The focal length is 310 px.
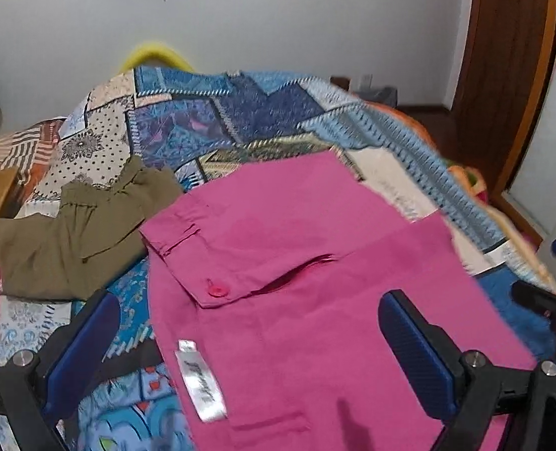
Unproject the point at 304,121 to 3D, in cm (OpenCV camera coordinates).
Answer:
(5.7, -20.7, 59.6)

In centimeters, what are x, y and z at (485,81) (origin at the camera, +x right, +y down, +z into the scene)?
(148.1, -95.5, 162.1)

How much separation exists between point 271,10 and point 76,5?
950 mm

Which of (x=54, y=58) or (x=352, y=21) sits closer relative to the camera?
(x=54, y=58)

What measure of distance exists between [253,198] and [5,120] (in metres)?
1.598

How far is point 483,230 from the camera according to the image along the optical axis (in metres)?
0.407

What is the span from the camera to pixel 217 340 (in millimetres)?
212

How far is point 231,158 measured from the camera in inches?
16.93

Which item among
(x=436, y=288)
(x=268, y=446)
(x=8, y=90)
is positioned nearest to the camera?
(x=268, y=446)

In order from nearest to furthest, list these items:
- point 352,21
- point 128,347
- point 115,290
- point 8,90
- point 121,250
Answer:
point 128,347
point 115,290
point 121,250
point 8,90
point 352,21

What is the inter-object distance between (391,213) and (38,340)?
0.470 m

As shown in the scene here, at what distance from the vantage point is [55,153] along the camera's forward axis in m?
0.527

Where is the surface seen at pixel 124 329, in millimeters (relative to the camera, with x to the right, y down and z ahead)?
(-138, 98, 248)

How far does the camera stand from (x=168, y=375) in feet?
0.644

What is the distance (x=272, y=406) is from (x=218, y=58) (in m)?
1.544

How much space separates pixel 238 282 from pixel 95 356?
175 mm

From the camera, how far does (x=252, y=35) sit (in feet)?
4.374

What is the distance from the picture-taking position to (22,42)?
860mm

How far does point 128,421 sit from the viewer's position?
0.168 meters

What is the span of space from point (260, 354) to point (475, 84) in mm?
2357

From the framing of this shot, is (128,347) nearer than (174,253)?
Yes

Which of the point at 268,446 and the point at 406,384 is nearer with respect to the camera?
the point at 268,446

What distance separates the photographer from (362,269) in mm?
284
